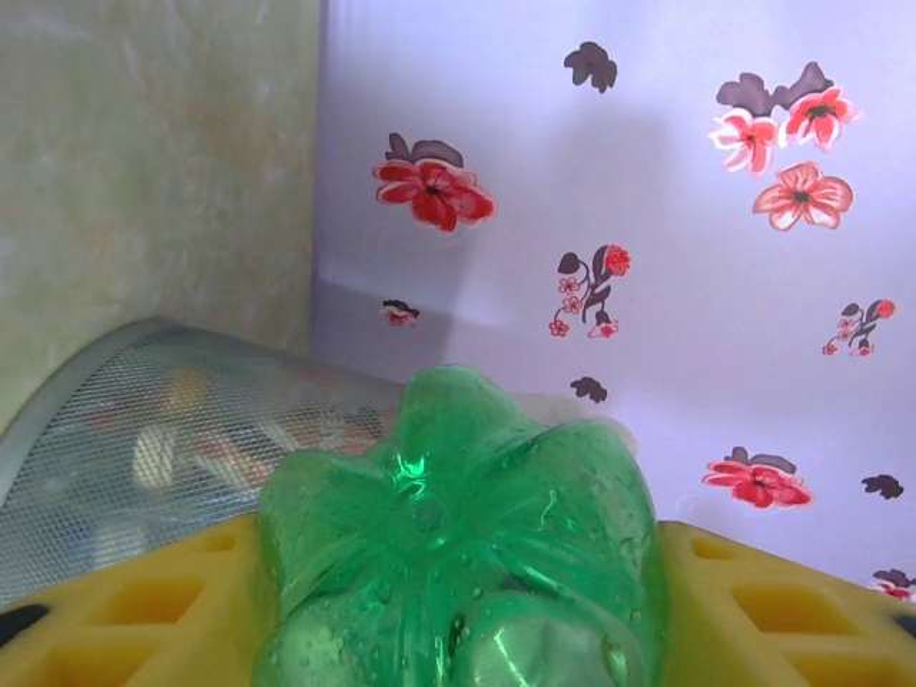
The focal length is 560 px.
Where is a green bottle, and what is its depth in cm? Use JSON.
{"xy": [478, 551], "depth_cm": 7.6}
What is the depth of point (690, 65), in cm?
42.0
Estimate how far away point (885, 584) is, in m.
0.702
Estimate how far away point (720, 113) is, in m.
0.435
